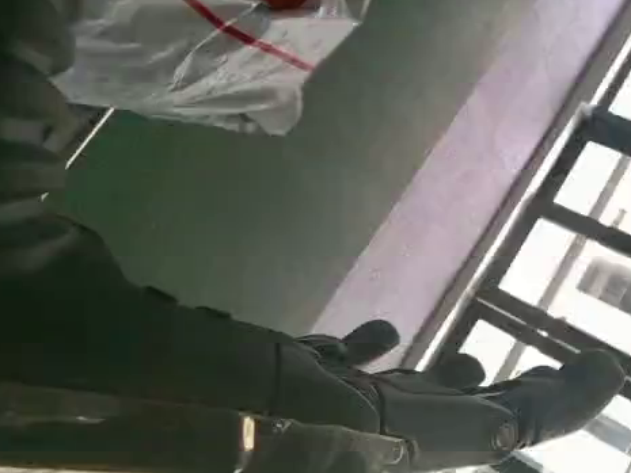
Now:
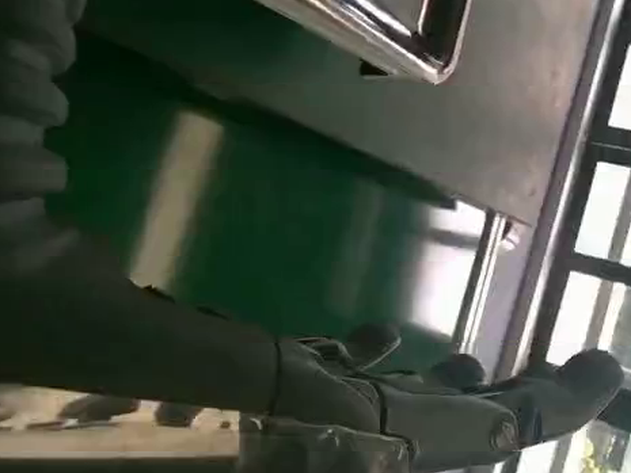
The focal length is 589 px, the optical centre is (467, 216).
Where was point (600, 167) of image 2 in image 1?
[480, 326]
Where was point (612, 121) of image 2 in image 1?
[503, 285]
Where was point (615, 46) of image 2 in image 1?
[526, 212]
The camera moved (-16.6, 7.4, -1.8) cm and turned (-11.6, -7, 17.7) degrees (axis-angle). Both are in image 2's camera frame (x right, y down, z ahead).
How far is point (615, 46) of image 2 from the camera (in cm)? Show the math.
Match in image 1: (526, 212)
Lens distortion: small
Without the rotation = (526, 212) rotated by (11.6, 7, -17.7) degrees = (578, 61)
Disparity in x = 578 − 615 = -37 px
Pixels from centre = 578 − 467 = 111 px
Depth = (focal length × move right − pixels from centre × move ahead) ÷ disparity = (589 × (-16.6) − 111 × (-1.8)) ÷ (-37) = (-9777.4 − (-199.8)) ÷ (-37) = -9577.6 ÷ (-37) = 258.9 cm
